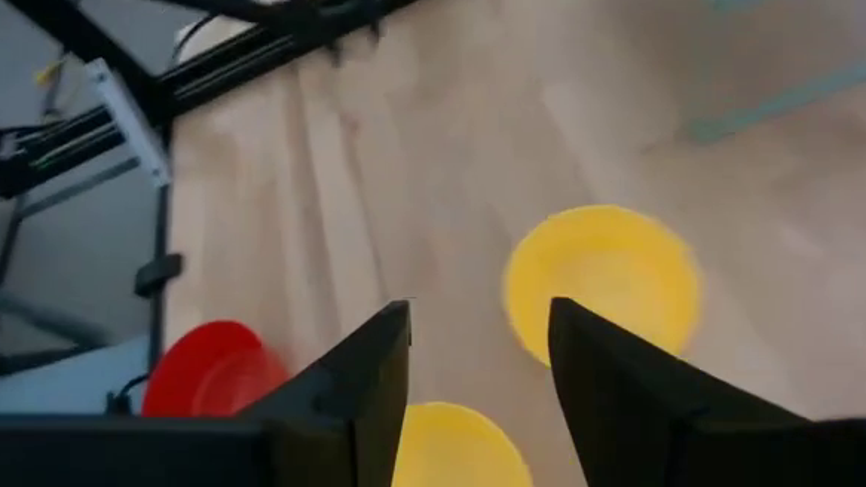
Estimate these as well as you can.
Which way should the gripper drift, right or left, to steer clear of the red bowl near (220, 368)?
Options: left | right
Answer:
right
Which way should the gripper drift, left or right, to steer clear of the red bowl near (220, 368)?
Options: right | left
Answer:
right
